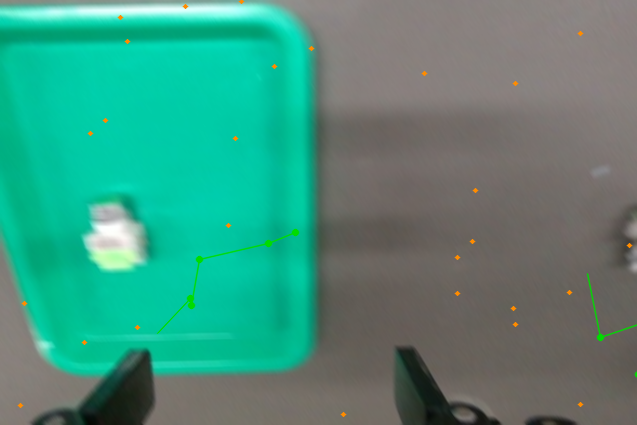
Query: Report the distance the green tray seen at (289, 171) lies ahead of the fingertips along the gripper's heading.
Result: 184 mm or so.
